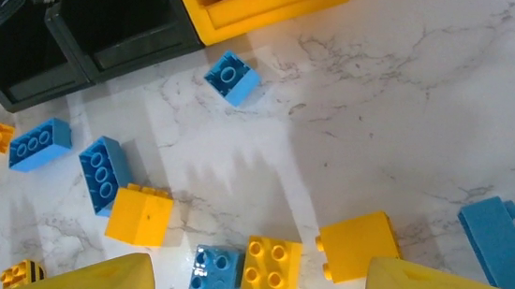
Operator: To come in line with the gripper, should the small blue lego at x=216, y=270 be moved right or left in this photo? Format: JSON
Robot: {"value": "right"}
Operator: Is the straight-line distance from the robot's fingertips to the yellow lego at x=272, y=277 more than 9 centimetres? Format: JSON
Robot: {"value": true}
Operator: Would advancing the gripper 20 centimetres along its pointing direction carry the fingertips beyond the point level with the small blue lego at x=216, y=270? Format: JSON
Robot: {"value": true}
